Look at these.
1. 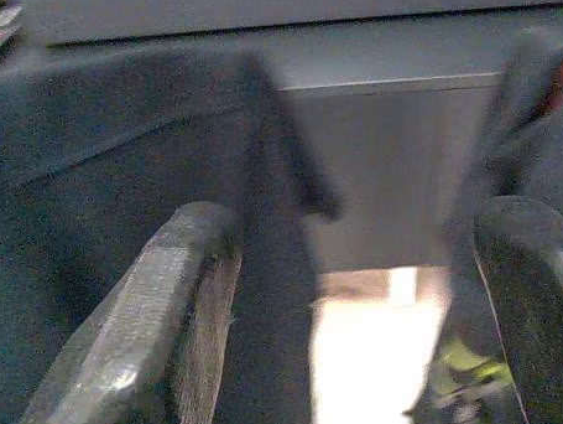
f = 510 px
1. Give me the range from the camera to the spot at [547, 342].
2.7in
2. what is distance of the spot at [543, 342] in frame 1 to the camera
2.7in
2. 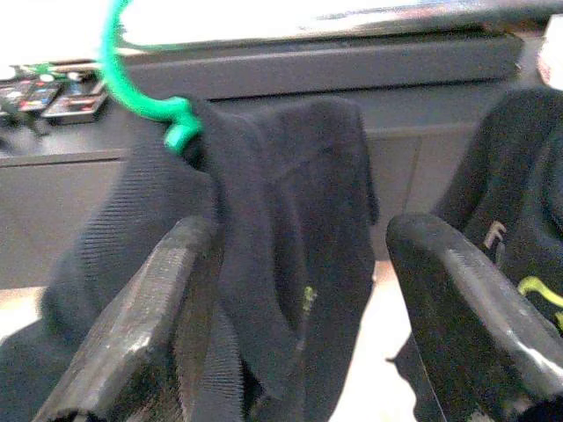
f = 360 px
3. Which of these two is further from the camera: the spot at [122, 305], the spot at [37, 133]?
the spot at [37, 133]
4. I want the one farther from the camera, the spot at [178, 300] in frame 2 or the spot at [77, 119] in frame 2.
the spot at [77, 119] in frame 2
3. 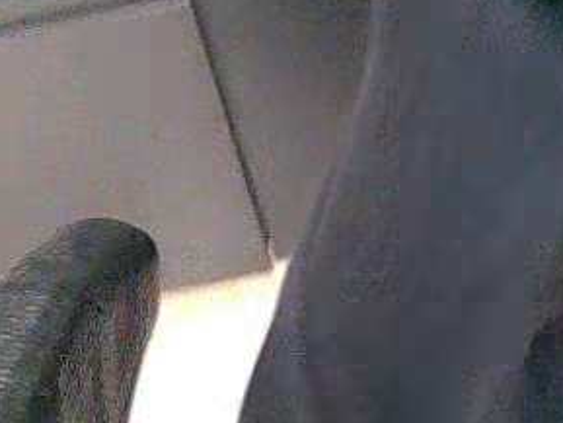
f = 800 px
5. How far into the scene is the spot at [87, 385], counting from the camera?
2.8in
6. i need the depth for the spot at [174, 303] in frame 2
2.4in
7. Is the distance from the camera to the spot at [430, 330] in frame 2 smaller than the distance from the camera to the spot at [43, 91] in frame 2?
yes
